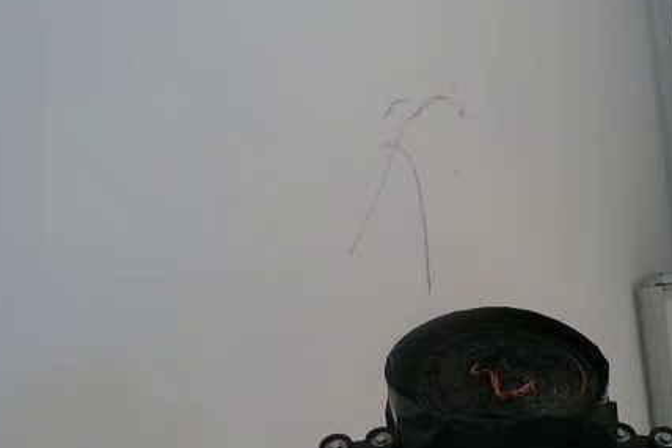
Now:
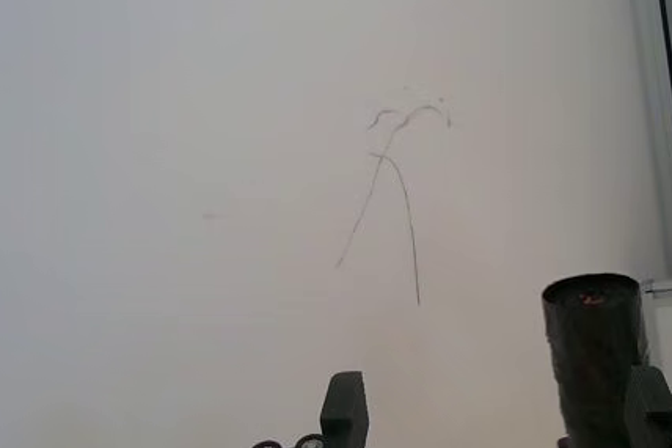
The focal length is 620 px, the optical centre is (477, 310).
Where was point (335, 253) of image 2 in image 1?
[348, 240]
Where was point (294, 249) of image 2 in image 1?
[308, 234]
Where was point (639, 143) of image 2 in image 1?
[651, 136]
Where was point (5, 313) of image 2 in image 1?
[35, 291]
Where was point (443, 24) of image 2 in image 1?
[456, 15]
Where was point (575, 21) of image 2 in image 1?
[588, 12]
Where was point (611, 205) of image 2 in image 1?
[622, 197]
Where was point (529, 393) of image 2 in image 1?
hidden
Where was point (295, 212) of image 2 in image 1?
[310, 199]
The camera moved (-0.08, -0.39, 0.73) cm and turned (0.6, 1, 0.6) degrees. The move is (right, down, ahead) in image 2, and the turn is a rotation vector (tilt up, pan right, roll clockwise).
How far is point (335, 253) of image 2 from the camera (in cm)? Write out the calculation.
In image 1: (348, 240)
Lens distortion: small
With the camera's turn undone = (348, 240) rotated by (-0.6, -1, -0.6) degrees = (336, 248)
Parallax in y = 248 − 253 = -5 px, too small to triangulate
Depth ≈ 34.1 cm
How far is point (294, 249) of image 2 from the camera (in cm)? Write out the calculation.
In image 1: (308, 234)
Lens distortion: small
With the camera's turn undone = (308, 234) rotated by (-0.6, -1, -0.6) degrees = (296, 242)
Parallax in y = 242 − 249 = -7 px, too small to triangulate
Depth ≈ 31.6 cm
